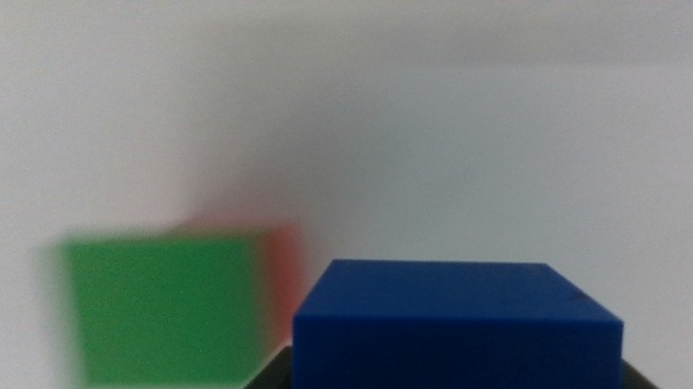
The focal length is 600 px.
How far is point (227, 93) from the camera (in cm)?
27.3
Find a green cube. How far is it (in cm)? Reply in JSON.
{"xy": [167, 291], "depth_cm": 17.8}
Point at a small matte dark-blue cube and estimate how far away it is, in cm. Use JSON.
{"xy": [457, 355], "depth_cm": 11.0}
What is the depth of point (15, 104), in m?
0.271
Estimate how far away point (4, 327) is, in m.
0.280
